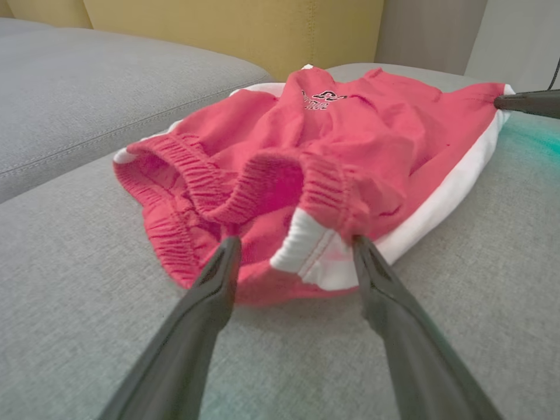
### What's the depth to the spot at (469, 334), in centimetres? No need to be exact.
Maybe 12 centimetres.

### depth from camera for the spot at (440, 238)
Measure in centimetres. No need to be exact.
16 centimetres, roughly.

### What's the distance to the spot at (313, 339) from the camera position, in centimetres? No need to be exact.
Roughly 11 centimetres from the viewpoint.

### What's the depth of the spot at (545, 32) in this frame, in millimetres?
Roughly 713 millimetres from the viewpoint.

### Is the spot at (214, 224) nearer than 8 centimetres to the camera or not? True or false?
False.

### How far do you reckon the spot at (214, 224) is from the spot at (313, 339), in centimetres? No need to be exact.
Around 7 centimetres, point to point.

